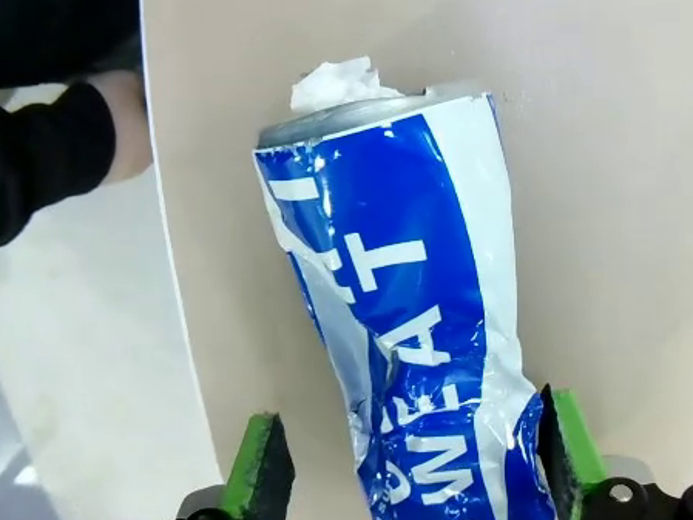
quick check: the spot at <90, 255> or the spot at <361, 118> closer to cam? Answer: The spot at <361, 118>
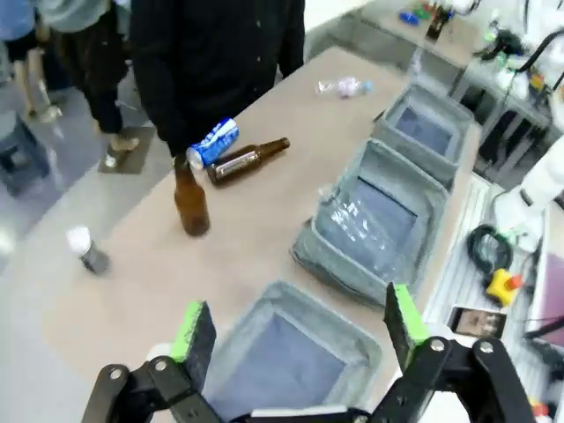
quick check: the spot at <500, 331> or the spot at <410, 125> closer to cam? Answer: The spot at <500, 331>
